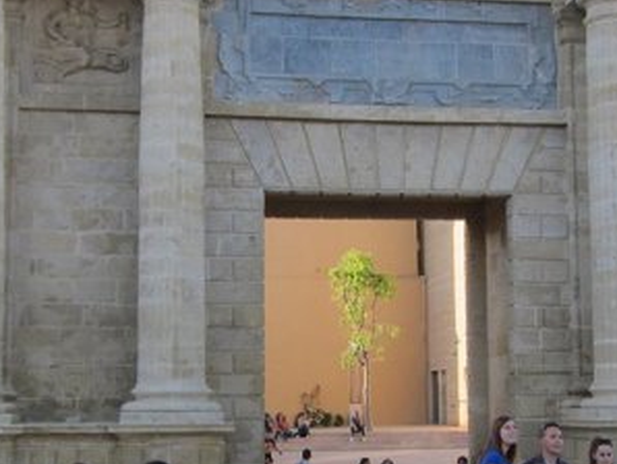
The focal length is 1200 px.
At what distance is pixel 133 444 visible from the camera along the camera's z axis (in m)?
13.6

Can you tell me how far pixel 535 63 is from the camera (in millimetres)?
16299

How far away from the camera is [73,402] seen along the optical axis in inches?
589

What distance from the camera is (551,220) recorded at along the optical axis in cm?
1601

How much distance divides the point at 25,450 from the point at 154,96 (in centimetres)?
441

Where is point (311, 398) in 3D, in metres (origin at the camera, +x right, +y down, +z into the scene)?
(0.14, 6.99, 50.35)

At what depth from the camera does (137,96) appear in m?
15.6

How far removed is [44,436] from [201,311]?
230 cm

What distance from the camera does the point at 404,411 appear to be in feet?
167

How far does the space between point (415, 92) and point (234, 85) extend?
2.38 metres

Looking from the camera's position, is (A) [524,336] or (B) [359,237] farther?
(B) [359,237]

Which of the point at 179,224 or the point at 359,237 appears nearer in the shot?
the point at 179,224

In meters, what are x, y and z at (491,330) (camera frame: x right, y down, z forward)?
(2.66, 1.43, 17.34)

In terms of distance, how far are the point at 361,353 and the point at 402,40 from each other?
103ft

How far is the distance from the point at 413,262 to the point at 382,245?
5.29 ft

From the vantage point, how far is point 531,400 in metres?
15.6

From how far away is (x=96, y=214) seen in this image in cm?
1537

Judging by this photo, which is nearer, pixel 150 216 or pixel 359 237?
pixel 150 216

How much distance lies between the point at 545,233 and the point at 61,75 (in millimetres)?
6644

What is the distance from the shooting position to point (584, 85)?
16.1 m

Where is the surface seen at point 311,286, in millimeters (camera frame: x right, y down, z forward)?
(143, 2320, 50820)
